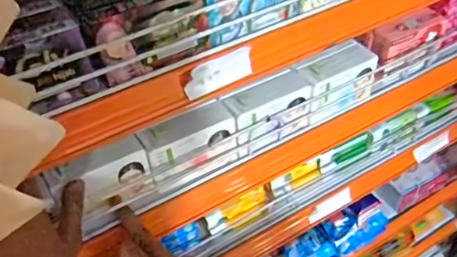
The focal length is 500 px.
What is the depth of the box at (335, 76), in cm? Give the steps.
Endpoints: (311, 87), (378, 61)
True size ≈ 8.2 cm
Apparent size = sqrt((378 - 311)^2 + (87 - 61)^2) = 72 px
Depth = focal length * true size / apparent size = 500 * 8.2 / 72 = 56.9 cm
